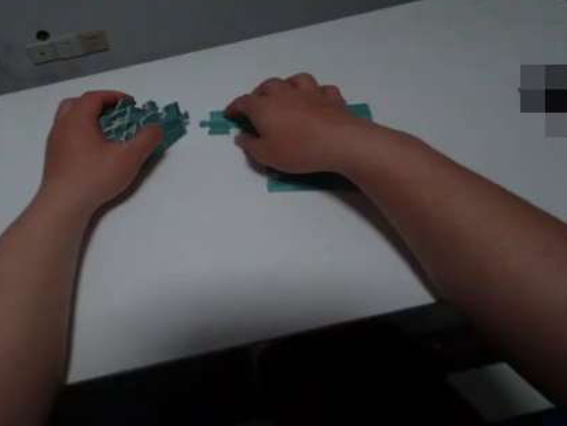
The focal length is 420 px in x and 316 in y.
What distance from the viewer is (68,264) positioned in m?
0.290

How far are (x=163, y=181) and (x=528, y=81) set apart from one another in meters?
0.356

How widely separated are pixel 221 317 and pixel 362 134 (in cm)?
19.4

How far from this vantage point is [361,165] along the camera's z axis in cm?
31.3

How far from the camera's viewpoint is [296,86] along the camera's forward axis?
377 millimetres

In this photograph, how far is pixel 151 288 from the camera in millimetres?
312

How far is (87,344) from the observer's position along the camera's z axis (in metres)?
0.284

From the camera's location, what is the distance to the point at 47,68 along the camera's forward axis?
108.7 centimetres

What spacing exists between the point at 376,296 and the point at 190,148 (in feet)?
0.751

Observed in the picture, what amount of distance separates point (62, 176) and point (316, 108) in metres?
0.206

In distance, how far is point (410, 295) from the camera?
33.2cm

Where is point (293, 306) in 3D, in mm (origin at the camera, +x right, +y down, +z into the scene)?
(3, 86, 316)

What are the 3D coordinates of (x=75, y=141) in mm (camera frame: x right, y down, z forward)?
(-167, -76, 309)

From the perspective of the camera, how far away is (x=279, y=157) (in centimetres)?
34.6

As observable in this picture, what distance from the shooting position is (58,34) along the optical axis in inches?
40.89

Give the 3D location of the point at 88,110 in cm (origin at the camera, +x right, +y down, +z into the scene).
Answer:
(-16.3, -11.4, 32.3)

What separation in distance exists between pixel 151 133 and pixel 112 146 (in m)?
0.045
